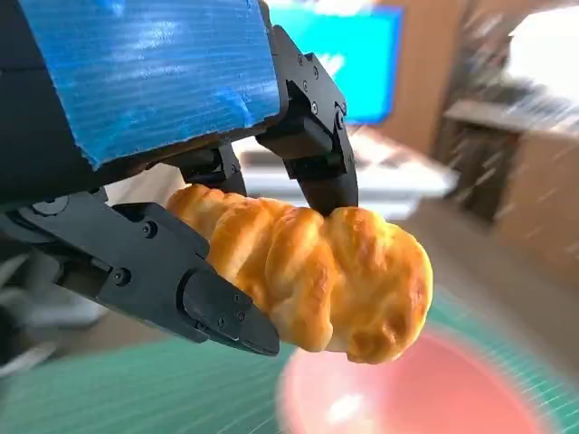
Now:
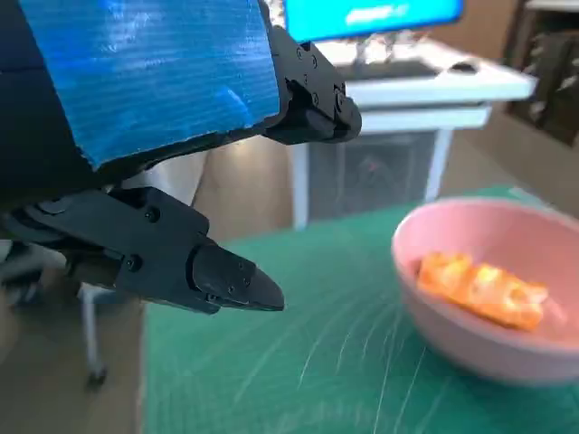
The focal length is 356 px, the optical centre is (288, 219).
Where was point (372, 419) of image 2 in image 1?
out of view
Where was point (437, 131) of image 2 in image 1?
hidden
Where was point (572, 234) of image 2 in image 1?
[473, 361]
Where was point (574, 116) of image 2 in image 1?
[491, 207]
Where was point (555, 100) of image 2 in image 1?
[476, 189]
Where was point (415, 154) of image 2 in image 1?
hidden
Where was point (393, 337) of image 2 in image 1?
out of view
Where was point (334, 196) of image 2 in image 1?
hidden
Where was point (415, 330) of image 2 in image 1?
out of view
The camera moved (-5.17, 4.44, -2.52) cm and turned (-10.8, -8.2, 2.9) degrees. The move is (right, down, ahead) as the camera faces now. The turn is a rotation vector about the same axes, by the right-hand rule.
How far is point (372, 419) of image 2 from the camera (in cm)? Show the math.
In image 1: out of view, so can't triangulate
Depth by eye ≈ 28.1 cm
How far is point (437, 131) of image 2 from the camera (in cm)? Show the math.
In image 1: hidden, so can't triangulate
Depth by eye ≈ 101.1 cm
